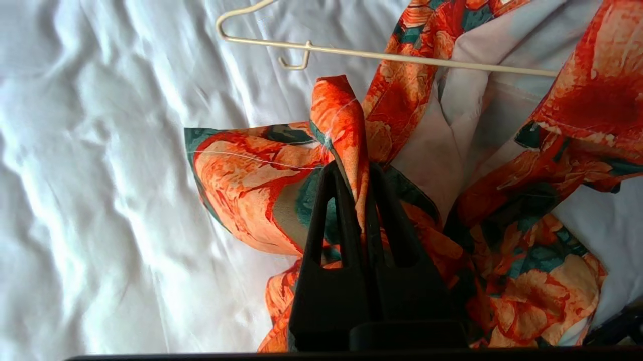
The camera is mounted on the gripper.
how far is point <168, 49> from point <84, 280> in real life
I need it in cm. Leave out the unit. 21.6
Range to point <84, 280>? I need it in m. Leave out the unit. 0.272
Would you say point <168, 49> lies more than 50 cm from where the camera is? no
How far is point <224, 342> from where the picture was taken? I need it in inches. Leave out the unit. 11.5
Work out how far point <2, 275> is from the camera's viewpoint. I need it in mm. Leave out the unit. 257
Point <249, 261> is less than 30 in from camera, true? yes
